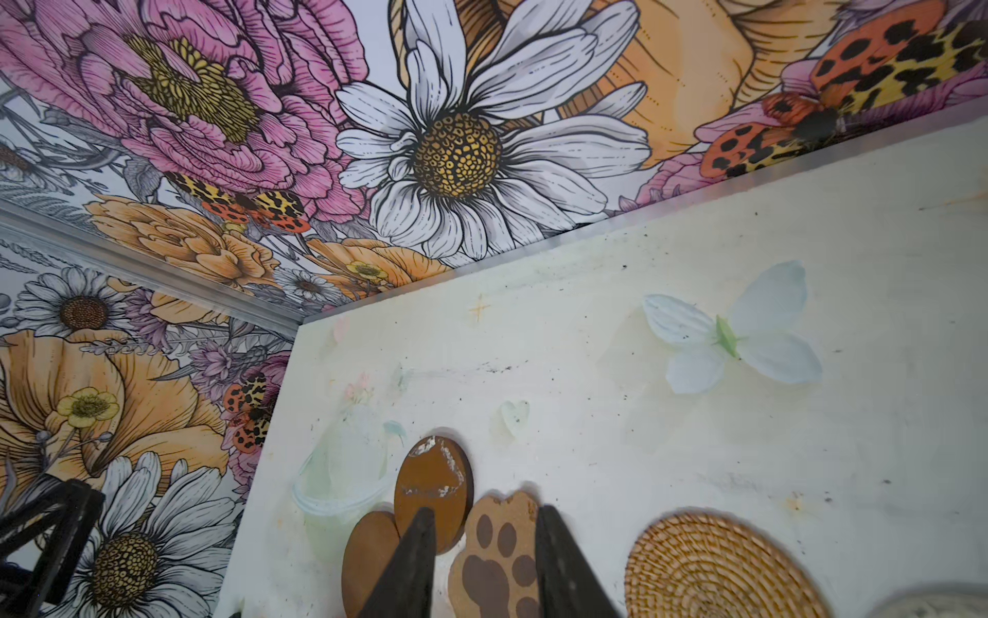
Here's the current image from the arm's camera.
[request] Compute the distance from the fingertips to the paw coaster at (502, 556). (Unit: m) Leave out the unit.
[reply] 0.244
